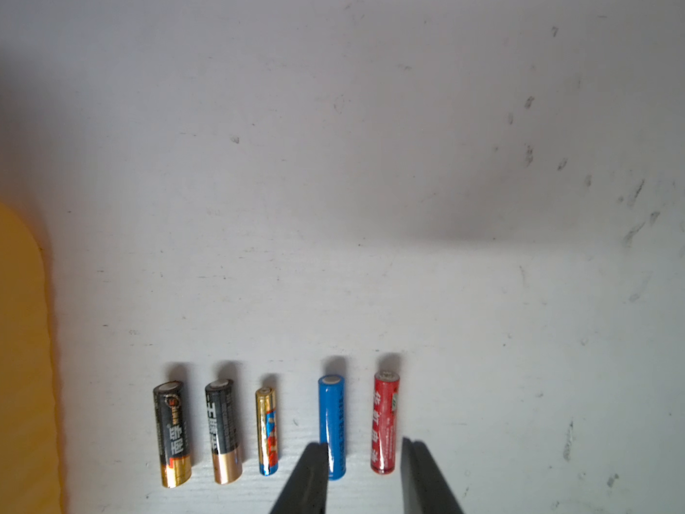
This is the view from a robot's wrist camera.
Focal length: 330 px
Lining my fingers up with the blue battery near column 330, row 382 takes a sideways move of 16 mm left.
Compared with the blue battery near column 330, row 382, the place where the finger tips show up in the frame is lower.
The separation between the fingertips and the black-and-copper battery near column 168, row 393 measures 119 mm.
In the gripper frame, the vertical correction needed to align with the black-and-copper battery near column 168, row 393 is 36 mm down.
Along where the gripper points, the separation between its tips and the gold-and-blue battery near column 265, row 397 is 61 mm.
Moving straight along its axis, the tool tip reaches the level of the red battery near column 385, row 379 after 64 mm.
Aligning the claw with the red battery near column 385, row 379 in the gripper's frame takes 12 mm right and 31 mm down.
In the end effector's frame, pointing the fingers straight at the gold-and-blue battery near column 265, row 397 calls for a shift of 49 mm left and 41 mm down.
